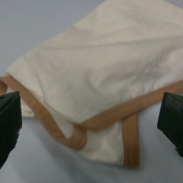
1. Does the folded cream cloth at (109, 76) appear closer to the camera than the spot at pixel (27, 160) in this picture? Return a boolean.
false
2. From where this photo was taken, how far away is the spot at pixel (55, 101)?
approximately 15.6 centimeters
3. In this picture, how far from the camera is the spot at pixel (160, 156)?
approximately 13.0 centimeters
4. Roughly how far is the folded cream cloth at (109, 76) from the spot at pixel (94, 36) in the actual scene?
approximately 7.6 centimeters
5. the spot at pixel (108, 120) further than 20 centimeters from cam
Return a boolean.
false
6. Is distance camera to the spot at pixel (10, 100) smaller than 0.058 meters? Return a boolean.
false
